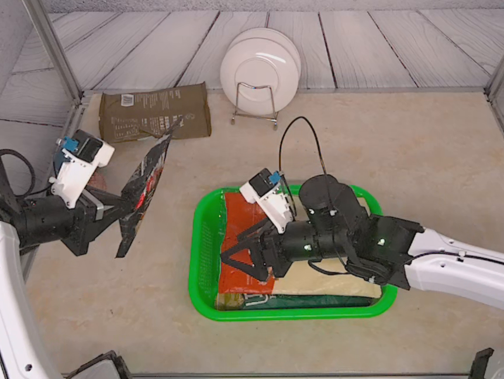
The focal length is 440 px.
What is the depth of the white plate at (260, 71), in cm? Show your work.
Actual span ≈ 20.5 cm
Edge pixels: (220, 62), (300, 80)
Span in the image = sqrt((300 - 220)^2 + (80 - 62)^2) = 82 px
Depth = focal length * actual span / span in the image = 440 * 20.5 / 82 = 110.0 cm
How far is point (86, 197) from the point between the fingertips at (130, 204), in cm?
9.2
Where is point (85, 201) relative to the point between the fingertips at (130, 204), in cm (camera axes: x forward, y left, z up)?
-9.7, 2.8, 2.1
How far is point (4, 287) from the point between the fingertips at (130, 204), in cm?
25.1
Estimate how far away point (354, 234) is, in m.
0.578
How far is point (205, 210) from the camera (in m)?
0.892
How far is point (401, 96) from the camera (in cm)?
122.4
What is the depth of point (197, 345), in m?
0.819
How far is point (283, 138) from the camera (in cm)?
63.8
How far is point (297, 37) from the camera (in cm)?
112.7
